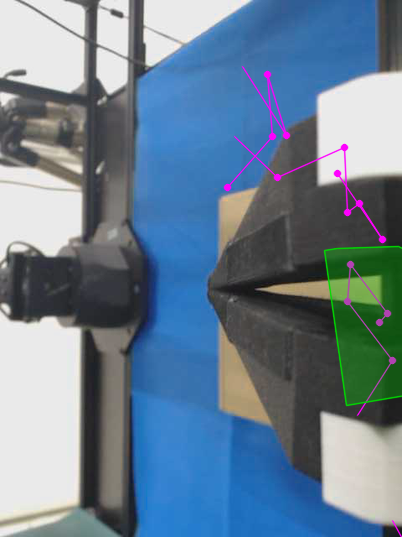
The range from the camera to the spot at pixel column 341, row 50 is nine centimetres.
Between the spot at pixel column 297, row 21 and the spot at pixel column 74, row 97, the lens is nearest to the spot at pixel column 297, row 21.
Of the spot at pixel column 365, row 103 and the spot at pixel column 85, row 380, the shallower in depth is the spot at pixel column 365, row 103.
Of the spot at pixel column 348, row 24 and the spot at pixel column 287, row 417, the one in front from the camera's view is the spot at pixel column 348, row 24.
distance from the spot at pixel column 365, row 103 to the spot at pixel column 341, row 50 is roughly one centimetre
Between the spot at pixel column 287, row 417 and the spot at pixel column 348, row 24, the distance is eight centimetres.
